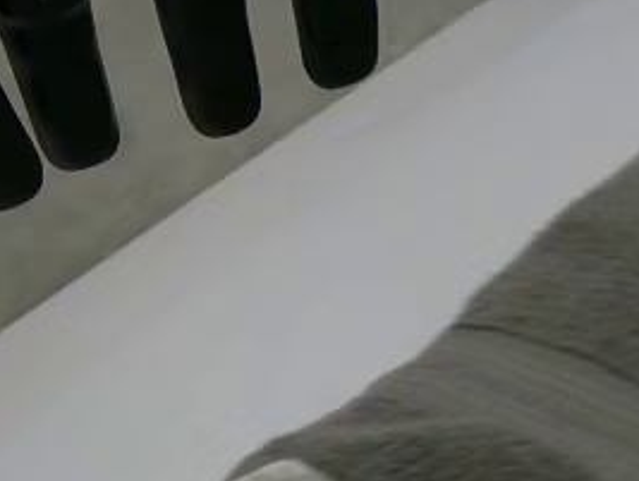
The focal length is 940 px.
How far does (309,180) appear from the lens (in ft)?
2.201

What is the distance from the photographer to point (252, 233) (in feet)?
2.047

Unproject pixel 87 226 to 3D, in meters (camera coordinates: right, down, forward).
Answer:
(-0.169, -0.009, 0.699)

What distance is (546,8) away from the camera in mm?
804

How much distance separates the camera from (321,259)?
539 millimetres

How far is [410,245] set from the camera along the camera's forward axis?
1.660 ft

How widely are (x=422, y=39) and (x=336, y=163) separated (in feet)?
0.889

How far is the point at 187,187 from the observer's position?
2.462 ft

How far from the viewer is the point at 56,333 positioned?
2.002 feet

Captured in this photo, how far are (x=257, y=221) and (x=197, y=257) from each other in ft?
0.155

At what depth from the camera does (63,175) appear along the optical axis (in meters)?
0.688

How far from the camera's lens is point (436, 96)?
72.0cm

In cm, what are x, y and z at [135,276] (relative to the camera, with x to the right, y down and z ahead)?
(-12.5, 2.5, 64.6)

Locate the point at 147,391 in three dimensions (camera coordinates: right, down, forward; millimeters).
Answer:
(-88, 78, 480)

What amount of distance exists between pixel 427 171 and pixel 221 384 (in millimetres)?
213
